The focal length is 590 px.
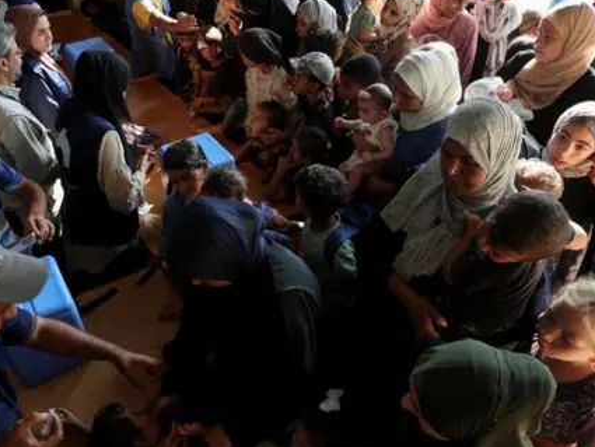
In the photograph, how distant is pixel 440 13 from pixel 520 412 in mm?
2689

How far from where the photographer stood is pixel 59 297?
86.1 inches

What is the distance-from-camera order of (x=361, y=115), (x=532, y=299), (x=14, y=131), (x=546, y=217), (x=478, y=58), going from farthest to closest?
(x=478, y=58) > (x=361, y=115) > (x=14, y=131) > (x=532, y=299) > (x=546, y=217)

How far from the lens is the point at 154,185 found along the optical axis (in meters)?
3.56

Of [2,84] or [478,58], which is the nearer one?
[2,84]

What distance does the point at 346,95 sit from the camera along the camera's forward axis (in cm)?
322

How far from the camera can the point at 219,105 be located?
4180 millimetres

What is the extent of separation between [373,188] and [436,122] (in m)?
0.41

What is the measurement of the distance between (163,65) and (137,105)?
16.2 inches

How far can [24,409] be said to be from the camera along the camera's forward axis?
218 cm

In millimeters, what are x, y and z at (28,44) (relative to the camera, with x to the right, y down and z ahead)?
(-1393, -929, 2978)

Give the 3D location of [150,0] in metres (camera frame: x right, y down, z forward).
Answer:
(-1.06, -1.59, 4.18)

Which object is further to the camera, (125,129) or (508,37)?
(508,37)

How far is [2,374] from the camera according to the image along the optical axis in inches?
62.3

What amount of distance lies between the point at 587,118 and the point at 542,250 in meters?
0.89

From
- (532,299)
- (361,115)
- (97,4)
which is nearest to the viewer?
(532,299)

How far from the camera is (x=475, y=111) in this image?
180cm

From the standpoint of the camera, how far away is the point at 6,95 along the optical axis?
98.2 inches

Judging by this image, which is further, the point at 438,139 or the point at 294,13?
the point at 294,13

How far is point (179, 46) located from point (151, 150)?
5.20 ft

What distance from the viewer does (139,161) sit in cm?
293

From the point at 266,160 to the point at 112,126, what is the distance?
4.14ft

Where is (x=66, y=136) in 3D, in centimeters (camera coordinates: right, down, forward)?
(-101, -38, 253)
